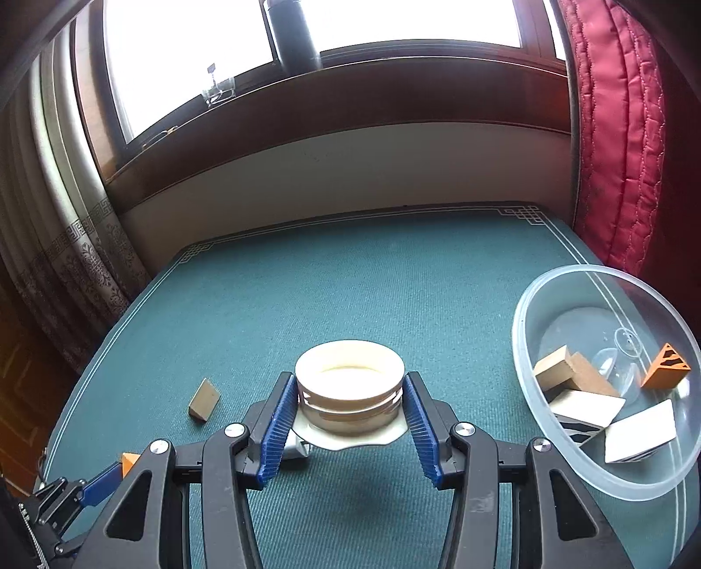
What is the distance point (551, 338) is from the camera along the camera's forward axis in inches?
7.42

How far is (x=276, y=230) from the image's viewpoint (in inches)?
18.72

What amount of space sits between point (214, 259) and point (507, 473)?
51.2cm

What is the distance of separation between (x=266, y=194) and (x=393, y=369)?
18.07 inches

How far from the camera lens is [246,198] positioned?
469 millimetres

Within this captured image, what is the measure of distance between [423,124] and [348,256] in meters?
0.25

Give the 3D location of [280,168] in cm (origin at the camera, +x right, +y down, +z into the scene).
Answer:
(-12.8, -24.9, 42.3)

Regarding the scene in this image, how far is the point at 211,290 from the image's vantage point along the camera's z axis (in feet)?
1.20

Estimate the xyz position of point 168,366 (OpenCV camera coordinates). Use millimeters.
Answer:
(-216, 69, 258)

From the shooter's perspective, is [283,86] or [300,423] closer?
[300,423]

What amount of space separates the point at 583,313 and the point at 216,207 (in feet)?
2.07

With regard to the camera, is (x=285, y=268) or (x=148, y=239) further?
(x=148, y=239)

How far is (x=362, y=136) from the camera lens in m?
0.37

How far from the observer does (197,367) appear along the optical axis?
9.82 inches

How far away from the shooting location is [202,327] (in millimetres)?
301

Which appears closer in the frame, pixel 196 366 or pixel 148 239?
pixel 196 366

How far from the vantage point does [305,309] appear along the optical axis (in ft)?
0.94
